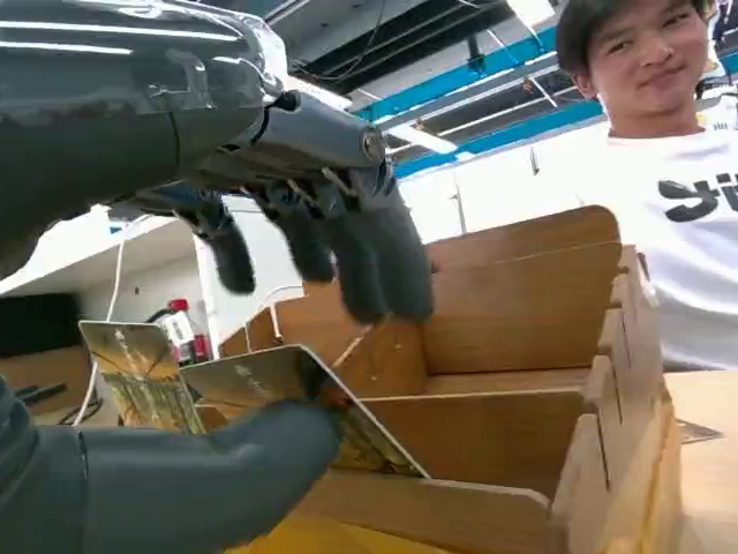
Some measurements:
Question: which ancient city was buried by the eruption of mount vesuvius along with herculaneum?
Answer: that was pompeii, buried in 79 ad.

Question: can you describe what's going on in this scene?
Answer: a dark robotic hand is reaching over a wooden organizer with open compartments, with a card near its thumb. someone in a white shirt is watching from behind it. the room looks like a workshop or lab with exposed ceiling fixtures and bright lights.

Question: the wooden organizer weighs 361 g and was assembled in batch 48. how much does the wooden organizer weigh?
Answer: it weighs 361 g.

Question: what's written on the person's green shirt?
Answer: the shirt is actually white, with dark lettering that's only partly in view.

Question: What's the depth to the surface at <354, 469>? No need to be exact. Don't use digits.
Answer: fourteen centimetres

Question: What's the range from the camera to the surface at <633, 196>? No need to be exact. Don't use digits.
Answer: seventy-two centimetres

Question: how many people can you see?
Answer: just one

